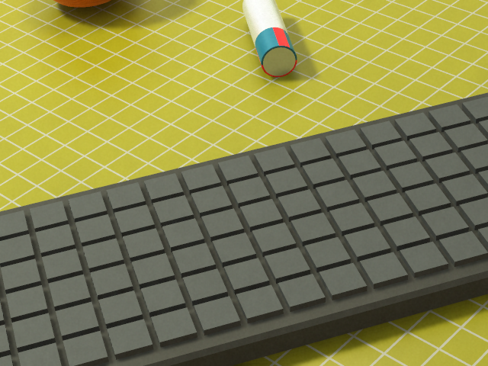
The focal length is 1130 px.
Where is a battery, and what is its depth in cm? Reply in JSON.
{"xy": [270, 37], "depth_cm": 65.2}
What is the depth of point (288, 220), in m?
0.530
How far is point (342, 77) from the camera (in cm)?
65.1
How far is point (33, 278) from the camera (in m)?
0.507
